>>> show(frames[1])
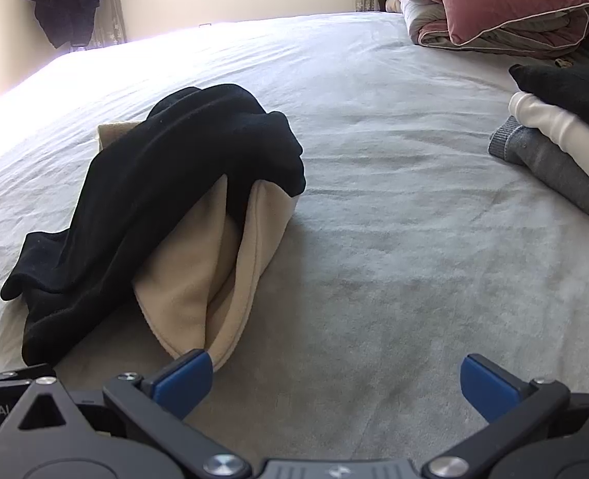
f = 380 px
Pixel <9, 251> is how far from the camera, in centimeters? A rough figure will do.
About 34 cm
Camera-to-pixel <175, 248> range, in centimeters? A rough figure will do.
About 23 cm
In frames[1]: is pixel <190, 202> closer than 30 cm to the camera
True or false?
True
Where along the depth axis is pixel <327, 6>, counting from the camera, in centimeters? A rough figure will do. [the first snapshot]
About 212 cm
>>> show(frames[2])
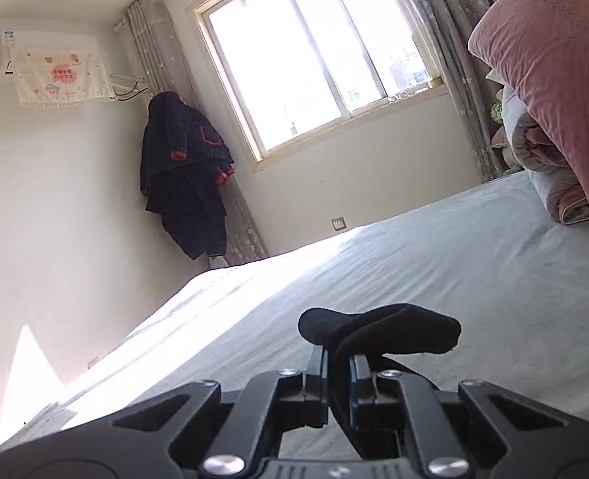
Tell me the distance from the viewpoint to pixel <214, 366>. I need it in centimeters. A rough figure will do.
About 80 cm
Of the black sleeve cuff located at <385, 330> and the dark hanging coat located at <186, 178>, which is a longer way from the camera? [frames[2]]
The dark hanging coat
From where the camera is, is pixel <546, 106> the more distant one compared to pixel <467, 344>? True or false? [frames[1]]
True
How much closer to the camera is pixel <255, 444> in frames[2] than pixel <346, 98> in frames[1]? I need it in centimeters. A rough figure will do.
46 cm
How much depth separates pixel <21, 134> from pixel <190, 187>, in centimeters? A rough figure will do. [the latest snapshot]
About 70 cm
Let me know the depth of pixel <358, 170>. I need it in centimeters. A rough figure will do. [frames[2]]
About 248 cm
